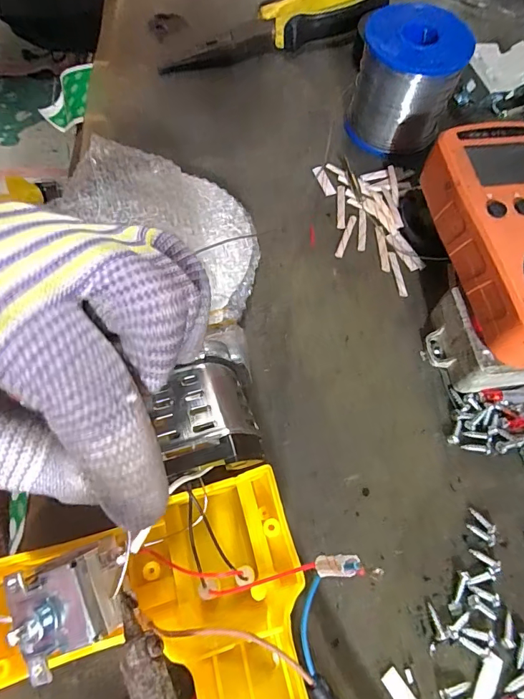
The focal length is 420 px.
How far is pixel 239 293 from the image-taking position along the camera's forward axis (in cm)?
22.1

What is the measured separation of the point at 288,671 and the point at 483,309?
174mm

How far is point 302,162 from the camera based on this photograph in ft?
0.95

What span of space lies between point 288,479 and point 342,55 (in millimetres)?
334

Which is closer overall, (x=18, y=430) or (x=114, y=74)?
(x=18, y=430)

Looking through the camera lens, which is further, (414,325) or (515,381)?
(414,325)

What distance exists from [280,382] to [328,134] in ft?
0.62

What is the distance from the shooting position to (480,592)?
19.2 cm

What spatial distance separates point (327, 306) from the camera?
249 millimetres

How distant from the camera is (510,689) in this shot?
0.590 ft

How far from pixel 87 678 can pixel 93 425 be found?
146mm

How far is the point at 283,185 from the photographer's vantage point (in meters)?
0.28

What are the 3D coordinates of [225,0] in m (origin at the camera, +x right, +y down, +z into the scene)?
(-0.035, -0.330, 0.390)

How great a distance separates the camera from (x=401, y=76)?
0.25m

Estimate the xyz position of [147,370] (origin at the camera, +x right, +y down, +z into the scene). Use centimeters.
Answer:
(-3.1, 0.6, 11.5)

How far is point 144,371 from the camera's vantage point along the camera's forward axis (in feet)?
0.38

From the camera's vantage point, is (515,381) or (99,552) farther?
(515,381)

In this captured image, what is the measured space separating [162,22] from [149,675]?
41.9cm

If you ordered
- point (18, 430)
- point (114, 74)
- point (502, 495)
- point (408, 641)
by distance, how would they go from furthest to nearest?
point (114, 74)
point (502, 495)
point (408, 641)
point (18, 430)

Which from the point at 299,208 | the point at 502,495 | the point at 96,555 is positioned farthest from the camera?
the point at 299,208

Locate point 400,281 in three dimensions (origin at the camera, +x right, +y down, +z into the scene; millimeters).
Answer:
(85, -42, 253)

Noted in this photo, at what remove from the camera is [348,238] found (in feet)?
0.87

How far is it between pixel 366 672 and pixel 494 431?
128 mm
